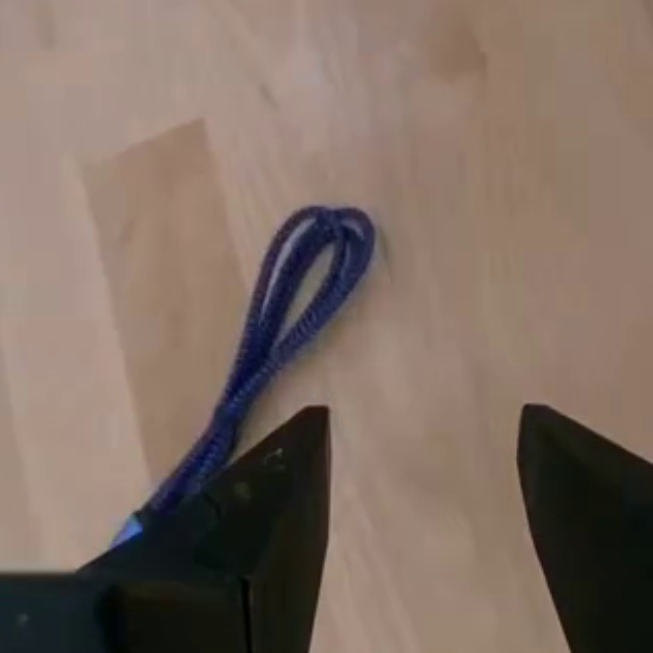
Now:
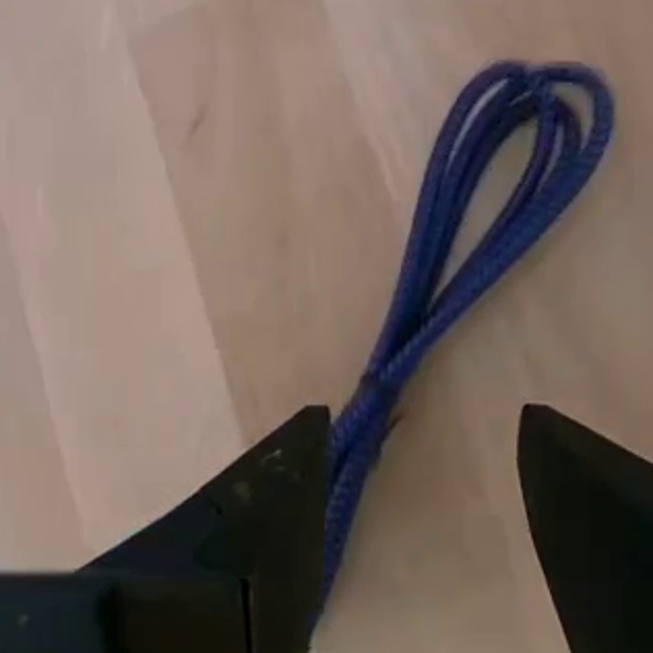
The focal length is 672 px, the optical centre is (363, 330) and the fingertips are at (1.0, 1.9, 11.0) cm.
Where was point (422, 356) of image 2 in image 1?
[257, 395]
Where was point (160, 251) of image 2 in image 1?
[95, 320]
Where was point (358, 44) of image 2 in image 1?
[231, 186]
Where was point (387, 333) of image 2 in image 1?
[233, 377]
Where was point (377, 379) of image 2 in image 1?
[222, 411]
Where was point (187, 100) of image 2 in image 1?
[119, 218]
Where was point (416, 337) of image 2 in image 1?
[252, 379]
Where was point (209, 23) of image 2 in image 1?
[136, 165]
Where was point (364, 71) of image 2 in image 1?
[234, 204]
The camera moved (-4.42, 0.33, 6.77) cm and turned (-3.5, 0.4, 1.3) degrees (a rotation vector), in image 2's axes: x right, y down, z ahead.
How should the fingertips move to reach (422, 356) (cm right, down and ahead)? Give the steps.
Same point in image 1: (257, 395)
Lens distortion: small
With the camera's turn undone = (257, 395) rotated by (3.5, -0.4, -1.3) degrees = (254, 356)
Shift in x = 254 - 422 = -168 px
Pixels from centre = 254 - 363 = -109 px
Depth = (focal length · move right - pixels from centre · move ahead) / shift = (672 · (-4.42) - (-109) · 6.77) / (-168) = (-2970.24 - (-737.93)) / (-168) = -2232.31 / (-168) = 13.3 cm
Right of the camera = (x - centre x) · depth / focal length = (422 - 363) · 13.3 / 672 = 1.2 cm
Down from the camera = (y - centre y) · depth / focal length = (356 - 330) · 13.3 / 672 = 0.5 cm
From the fingertips = (right, down, depth) - fingertips = (1.2, 0.5, 13.3) - (1.0, 1.9, 11.0) = (0.2, -1.4, 2.3) cm
Between the fingers? no
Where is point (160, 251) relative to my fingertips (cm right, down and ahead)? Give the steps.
Same point in image 1: (95, 320)
Lens distortion: small
With the camera's turn undone = (95, 320) rotated by (3.5, -0.4, -1.3) degrees = (88, 285)
Shift in x = 88 - 160 = -72 px
Pixels from centre = 88 - 363 = -275 px
Depth = (focal length · move right - pixels from centre · move ahead) / shift = (672 · (-4.42) - (-275) · 6.77) / (-72) = (-2970.24 - (-1861.75)) / (-72) = -1108.49 / (-72) = 15.4 cm
Right of the camera = (x - centre x) · depth / focal length = (160 - 363) · 15.4 / 672 = -4.7 cm
Down from the camera = (y - centre y) · depth / focal length = (251 - 330) · 15.4 / 672 = -1.8 cm
From the fingertips = (right, down, depth) - fingertips = (-4.7, -1.8, 15.4) - (1.0, 1.9, 11.0) = (-5.7, -3.7, 4.4) cm
Between the fingers? no
